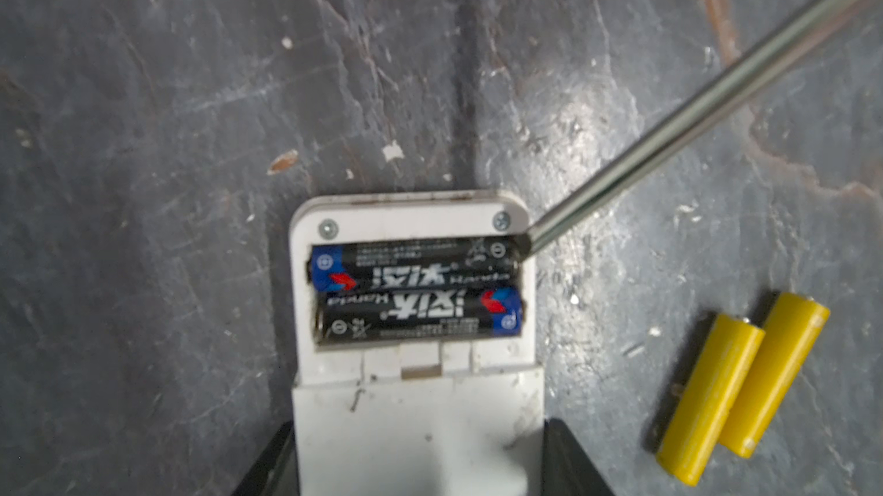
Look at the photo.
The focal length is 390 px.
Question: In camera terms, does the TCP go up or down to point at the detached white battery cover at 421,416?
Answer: Camera frame says up.

